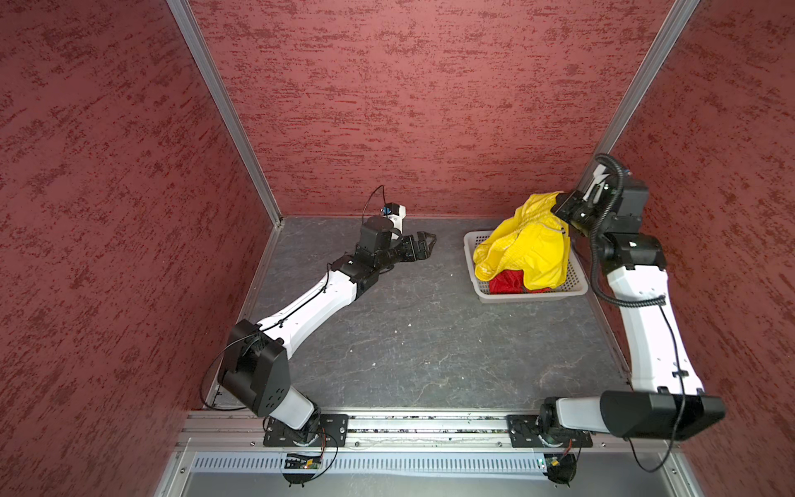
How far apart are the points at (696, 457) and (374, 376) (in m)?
0.791
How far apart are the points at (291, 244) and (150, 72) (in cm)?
63.4
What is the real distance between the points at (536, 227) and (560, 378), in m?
0.439
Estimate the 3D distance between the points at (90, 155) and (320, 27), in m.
0.566
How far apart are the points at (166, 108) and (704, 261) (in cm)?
129.4
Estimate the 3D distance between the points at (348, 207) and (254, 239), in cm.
37.0
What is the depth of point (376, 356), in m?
0.880
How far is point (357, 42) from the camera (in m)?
0.776
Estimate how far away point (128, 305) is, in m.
0.605
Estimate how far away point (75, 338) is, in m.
0.509
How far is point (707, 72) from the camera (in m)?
0.684
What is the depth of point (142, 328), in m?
0.634
